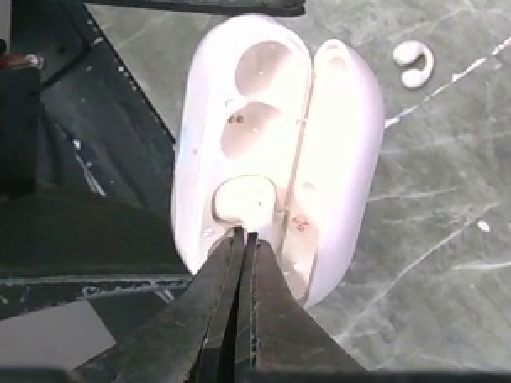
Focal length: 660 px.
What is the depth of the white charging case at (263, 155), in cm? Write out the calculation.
Actual size ≈ 4.5 cm
Edges: (180, 135), (370, 181)
Size in pixels = √((370 - 180)² + (181 - 135)²) = 195 px
Distance = focal length · actual size / size in pixels = 660 · 4.5 / 195 = 15.2 cm
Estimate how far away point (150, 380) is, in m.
0.072
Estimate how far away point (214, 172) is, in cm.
15.1
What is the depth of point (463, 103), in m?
0.400
